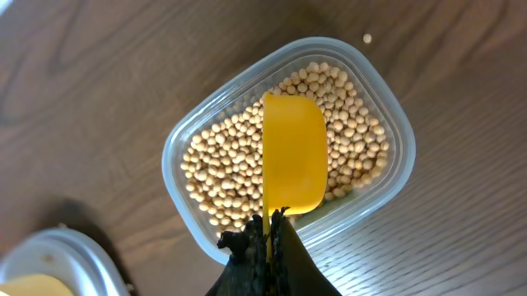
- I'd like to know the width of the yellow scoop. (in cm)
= 2.8
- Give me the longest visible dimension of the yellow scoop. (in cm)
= 5.3
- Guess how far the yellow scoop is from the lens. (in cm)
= 11.5
